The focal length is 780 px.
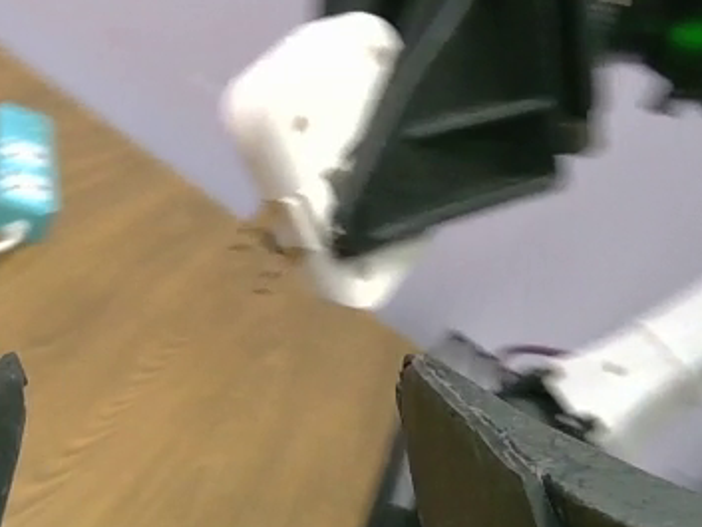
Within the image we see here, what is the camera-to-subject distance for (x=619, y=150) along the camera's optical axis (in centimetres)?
77.4

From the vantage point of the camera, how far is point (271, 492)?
517 mm

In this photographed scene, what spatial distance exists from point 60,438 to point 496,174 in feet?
1.089

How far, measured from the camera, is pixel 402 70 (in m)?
0.199

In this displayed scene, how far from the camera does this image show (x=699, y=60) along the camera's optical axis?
30.8cm

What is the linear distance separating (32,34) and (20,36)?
14 millimetres

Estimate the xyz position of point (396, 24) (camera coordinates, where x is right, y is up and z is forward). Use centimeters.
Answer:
(1.2, 6.7, 22.3)

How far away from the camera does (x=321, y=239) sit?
18.3cm

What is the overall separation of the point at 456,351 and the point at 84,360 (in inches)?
17.89

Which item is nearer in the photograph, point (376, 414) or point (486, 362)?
point (376, 414)

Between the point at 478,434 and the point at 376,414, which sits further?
the point at 376,414

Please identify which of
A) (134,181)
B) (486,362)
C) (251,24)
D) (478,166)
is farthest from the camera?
(486,362)

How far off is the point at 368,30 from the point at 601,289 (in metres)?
0.674

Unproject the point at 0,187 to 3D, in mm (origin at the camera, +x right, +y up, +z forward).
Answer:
(-262, 57, 555)

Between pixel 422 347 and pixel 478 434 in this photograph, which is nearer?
pixel 478 434

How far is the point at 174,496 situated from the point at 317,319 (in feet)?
1.008

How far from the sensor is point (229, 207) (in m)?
0.839

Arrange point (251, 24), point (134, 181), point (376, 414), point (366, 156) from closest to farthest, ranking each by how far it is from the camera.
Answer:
1. point (366, 156)
2. point (376, 414)
3. point (134, 181)
4. point (251, 24)

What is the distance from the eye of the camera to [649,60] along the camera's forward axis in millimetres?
315

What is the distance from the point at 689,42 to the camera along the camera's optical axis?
307 millimetres

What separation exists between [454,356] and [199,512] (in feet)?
1.419

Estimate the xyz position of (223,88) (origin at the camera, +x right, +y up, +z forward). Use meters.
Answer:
(-0.136, 0.187, 0.826)

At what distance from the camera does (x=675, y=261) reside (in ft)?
2.619
